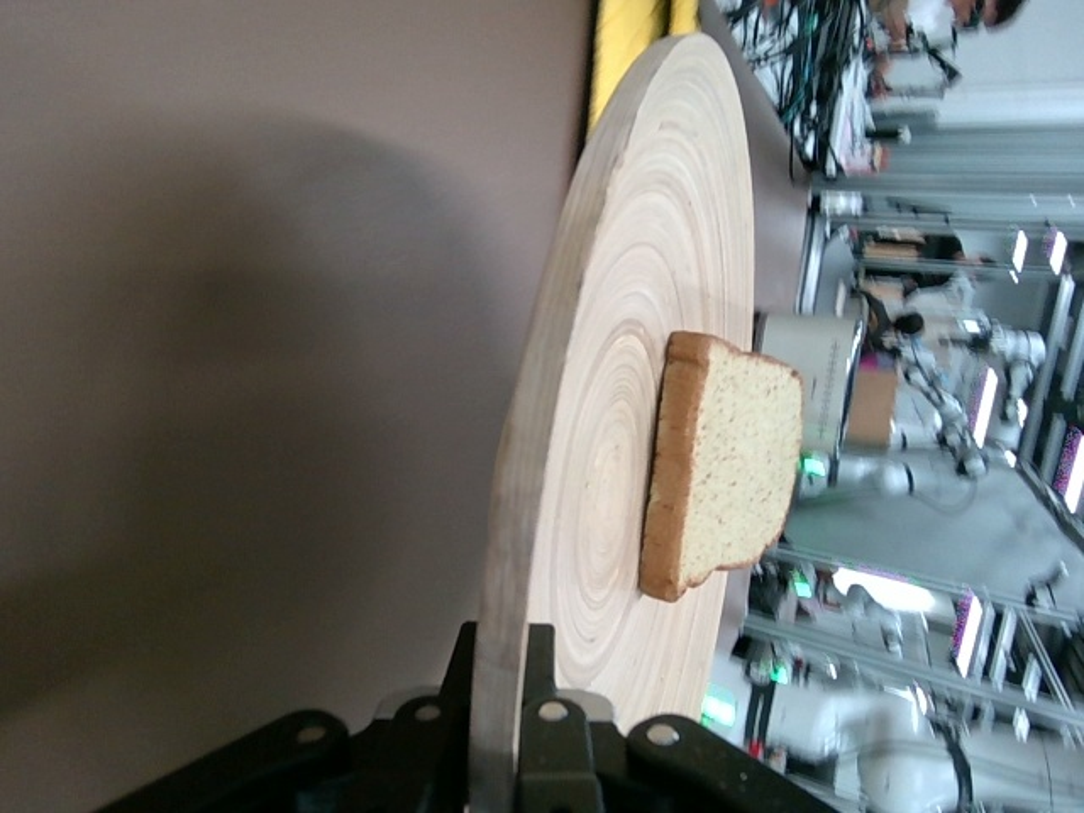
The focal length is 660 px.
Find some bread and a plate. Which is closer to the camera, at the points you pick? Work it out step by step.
Bread: pixel (729, 461), depth ~ 28.8 cm
Plate: pixel (591, 441), depth ~ 20.7 cm
Comparison: 20.7 < 28.8
Closer to the camera: plate
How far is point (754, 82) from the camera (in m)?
0.894
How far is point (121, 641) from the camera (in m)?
0.211
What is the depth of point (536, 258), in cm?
42.3
